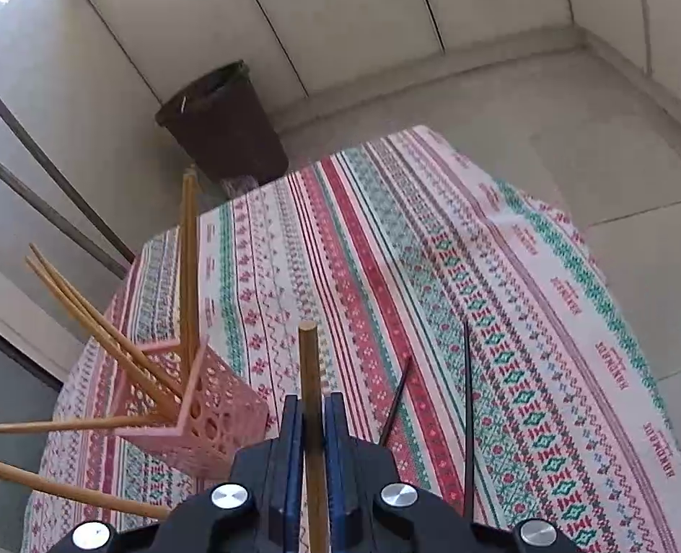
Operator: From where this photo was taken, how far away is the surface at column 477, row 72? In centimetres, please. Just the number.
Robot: 114.5
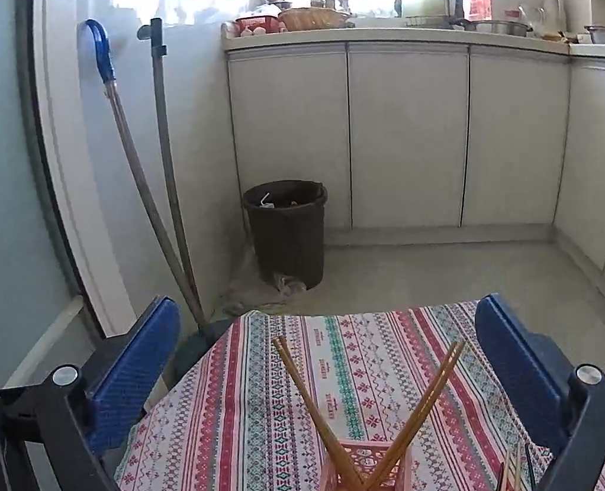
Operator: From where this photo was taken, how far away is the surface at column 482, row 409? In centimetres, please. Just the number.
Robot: 40.7
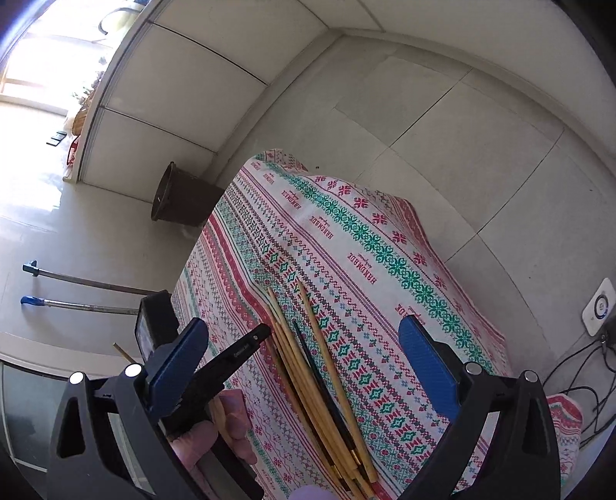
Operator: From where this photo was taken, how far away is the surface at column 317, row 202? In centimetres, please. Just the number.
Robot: 28.2
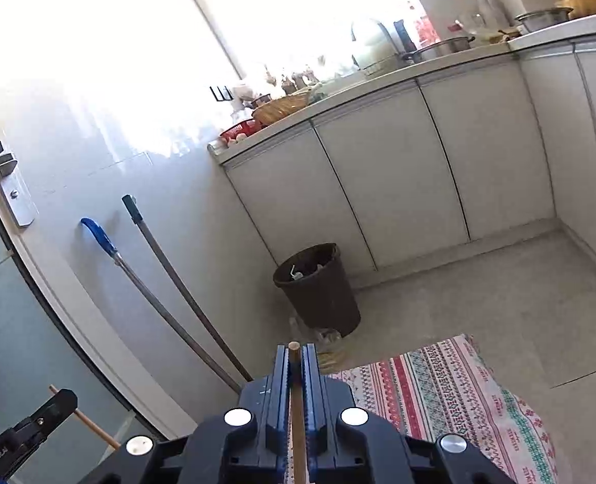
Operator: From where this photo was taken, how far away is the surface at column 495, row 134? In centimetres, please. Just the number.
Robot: 91.9
